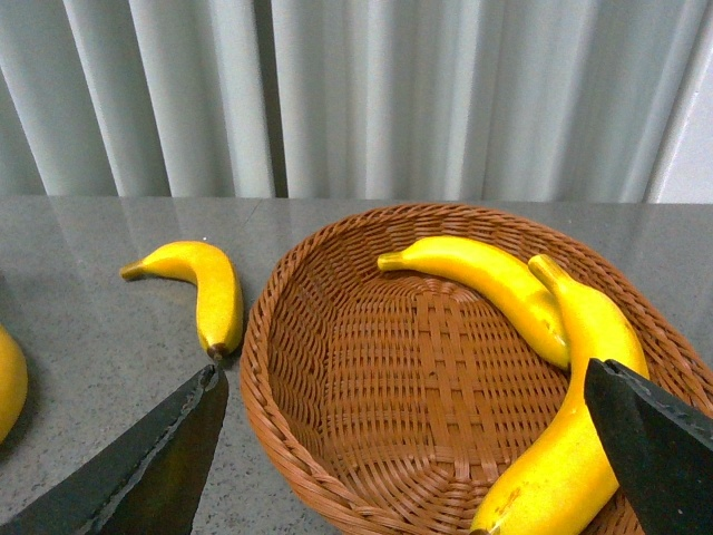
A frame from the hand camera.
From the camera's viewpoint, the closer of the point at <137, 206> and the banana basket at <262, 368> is the banana basket at <262, 368>.
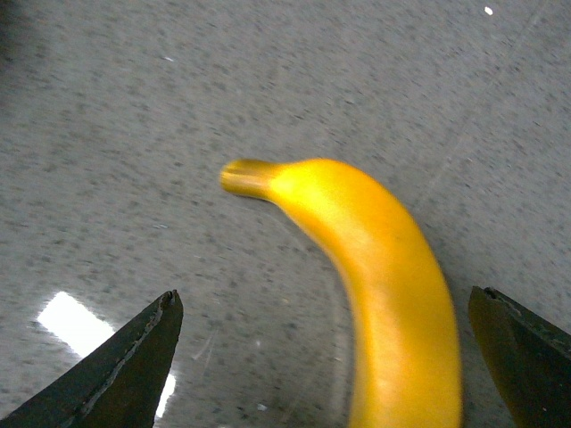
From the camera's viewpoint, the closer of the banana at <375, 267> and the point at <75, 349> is the banana at <375, 267>.
